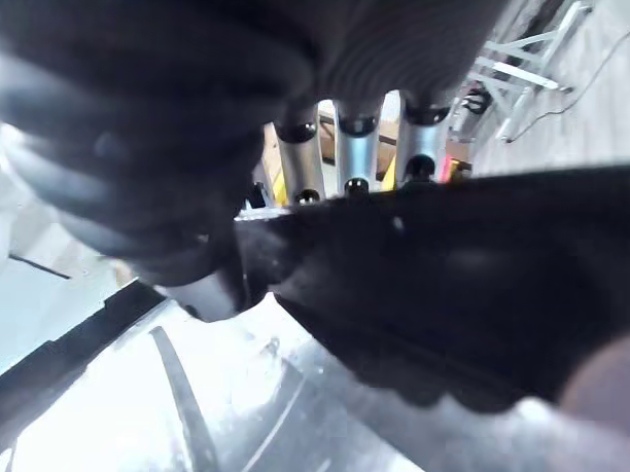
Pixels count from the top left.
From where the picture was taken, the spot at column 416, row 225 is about 7.8cm away.
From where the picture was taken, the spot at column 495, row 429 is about 11.0cm away.
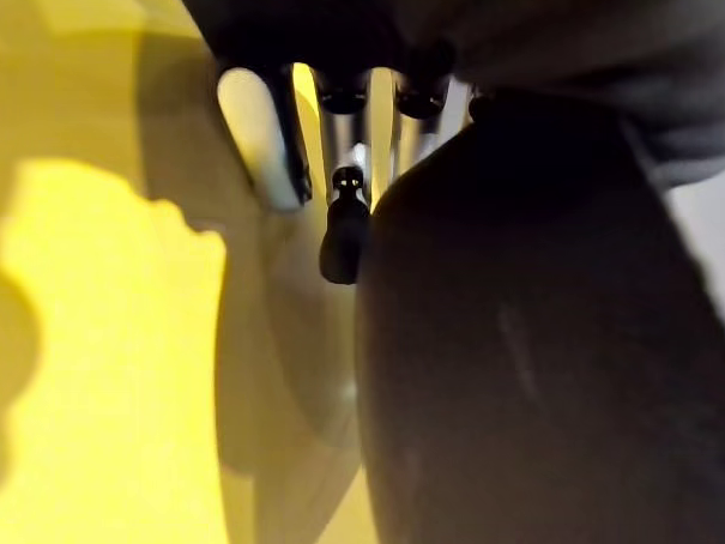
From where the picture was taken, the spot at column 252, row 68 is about 9.5cm away.
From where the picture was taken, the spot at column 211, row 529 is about 9.0cm away.
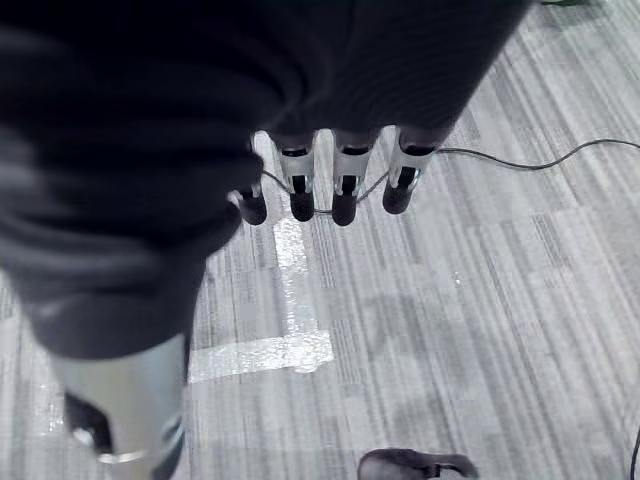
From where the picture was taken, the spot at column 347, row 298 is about 60.8cm away.
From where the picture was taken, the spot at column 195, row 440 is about 56.9cm away.
